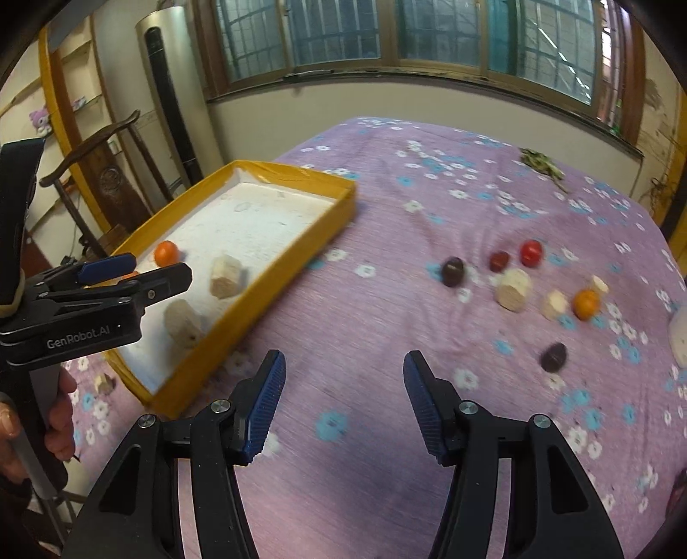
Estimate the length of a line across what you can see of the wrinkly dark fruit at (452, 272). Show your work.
Actual size ≈ 2.7 cm
Endpoints: (452, 257), (452, 287)
Size in pixels = 287 − 257 = 30 px
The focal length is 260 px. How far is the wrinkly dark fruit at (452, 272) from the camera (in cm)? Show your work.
Distance = focal length × actual size ÷ size in pixels = 260 × 2.7 ÷ 30 = 23.4 cm
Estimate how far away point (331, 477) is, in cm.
13.9
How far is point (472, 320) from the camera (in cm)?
20.4
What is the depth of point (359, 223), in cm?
30.6
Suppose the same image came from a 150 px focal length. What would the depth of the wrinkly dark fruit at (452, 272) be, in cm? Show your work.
Distance = focal length × actual size ÷ size in pixels = 150 × 2.7 ÷ 30 = 13.5 cm
